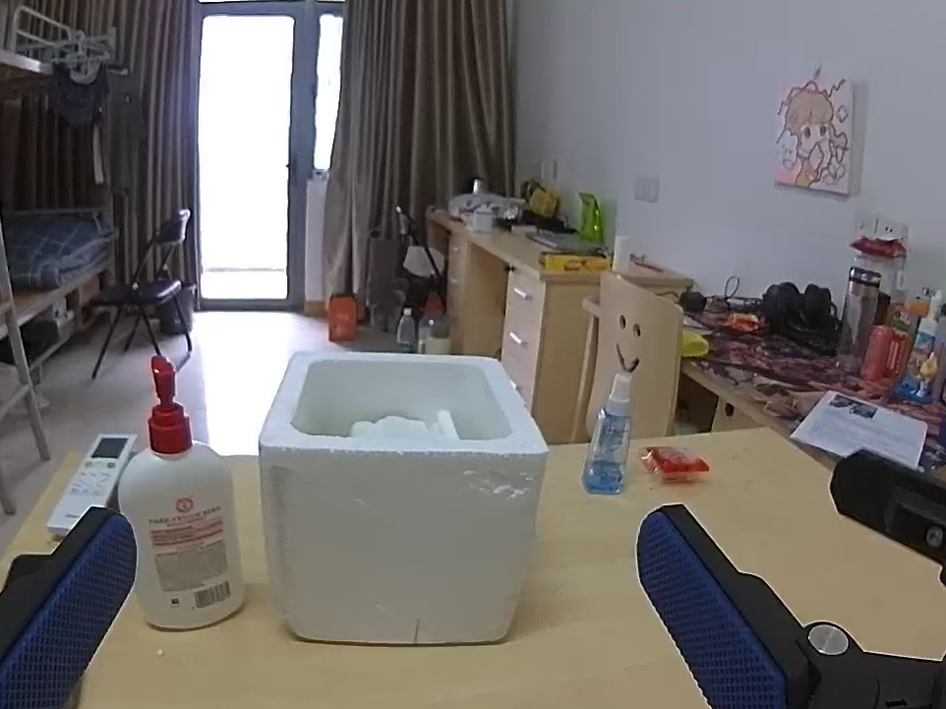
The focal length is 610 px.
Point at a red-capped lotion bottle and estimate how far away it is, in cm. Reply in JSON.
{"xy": [184, 536], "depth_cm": 36.5}
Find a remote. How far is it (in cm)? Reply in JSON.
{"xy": [91, 473], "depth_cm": 54.6}
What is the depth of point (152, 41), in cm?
322.4
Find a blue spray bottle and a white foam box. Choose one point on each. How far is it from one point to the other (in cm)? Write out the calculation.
Blue spray bottle: pixel (606, 434), depth ≈ 58.9 cm
White foam box: pixel (402, 536), depth ≈ 36.1 cm
Gap across the image ≈ 21.7 cm
Depth gap = 58.9 - 36.1 = 22.8 cm
Total distance = sqrt(gap across the image^2 + depth gap^2) = sqrt(21.7^2 + 22.8^2) = 31.5 cm
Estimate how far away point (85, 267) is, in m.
3.032
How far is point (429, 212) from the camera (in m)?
3.505
